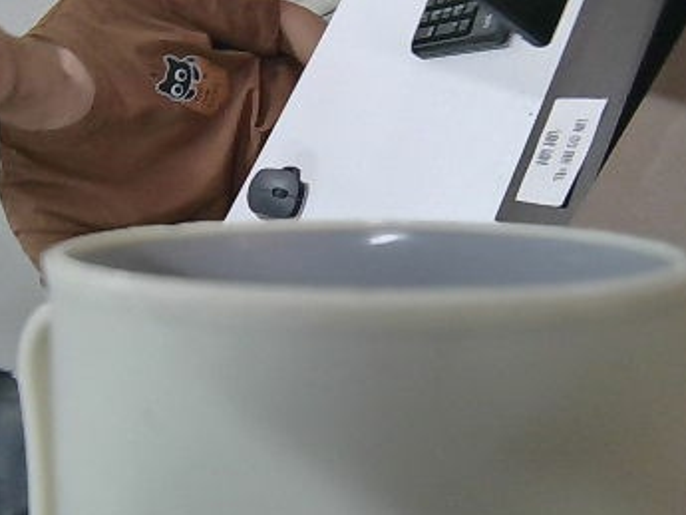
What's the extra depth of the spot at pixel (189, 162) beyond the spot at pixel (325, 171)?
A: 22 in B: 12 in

B

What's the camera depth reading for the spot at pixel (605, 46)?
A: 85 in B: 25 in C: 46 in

B

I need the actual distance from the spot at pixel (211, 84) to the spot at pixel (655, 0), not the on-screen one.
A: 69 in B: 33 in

B

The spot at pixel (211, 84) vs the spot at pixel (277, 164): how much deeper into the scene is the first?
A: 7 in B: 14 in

A

